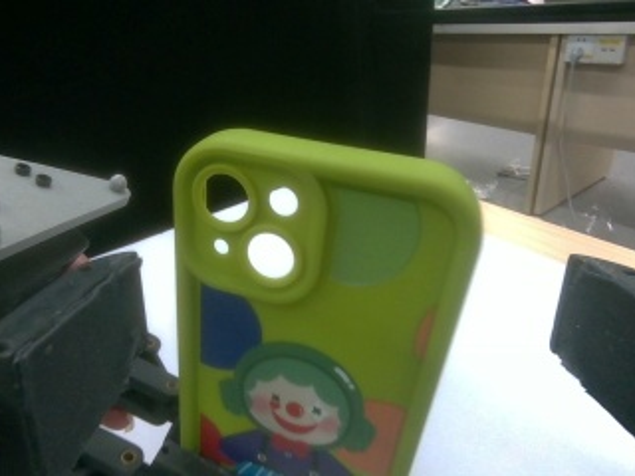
Which has the lower depth value, the spot at <48, 102> or the spot at <231, 334>? Tell me briefly.
Answer: Pretty sure it's the spot at <231, 334>.
Which has the lower depth value, the spot at <459, 102> or the case at <324, 318>? Tell me briefly.
Answer: Pretty sure it's the case at <324, 318>.
Which has the lower depth value, the spot at <552, 90> or the spot at <50, 110>? Tell me briefly.
Answer: Pretty sure it's the spot at <50, 110>.
Quick one: depth of the spot at <409, 56>? Report lengths in cm. Tell me briefly.
Answer: Somewhere near 132.5 centimeters.
Report the depth value at the spot at <312, 22>. Report lengths in cm. Tell me briefly.
Answer: The camera is 124.3 centimeters from the spot at <312, 22>.
For the log: distance between the spot at <231, 334> and the case at <324, 318>? Report lengths in cm. Tell me briefly.
Answer: Best guess: 2.9 centimeters.
